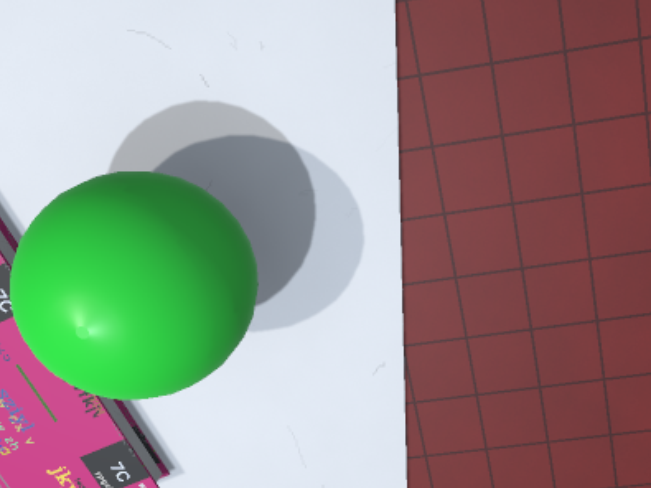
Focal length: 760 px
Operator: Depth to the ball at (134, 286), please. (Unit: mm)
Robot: 204 mm, roughly.
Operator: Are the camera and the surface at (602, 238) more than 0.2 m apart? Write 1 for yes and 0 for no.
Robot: 1
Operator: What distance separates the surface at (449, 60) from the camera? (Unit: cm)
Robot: 23.0 cm.
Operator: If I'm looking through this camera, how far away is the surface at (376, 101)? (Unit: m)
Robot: Estimated at 0.238 m.
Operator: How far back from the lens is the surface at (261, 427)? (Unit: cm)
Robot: About 28.5 cm.
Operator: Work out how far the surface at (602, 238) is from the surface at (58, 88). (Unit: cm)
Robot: I get 18.0 cm.
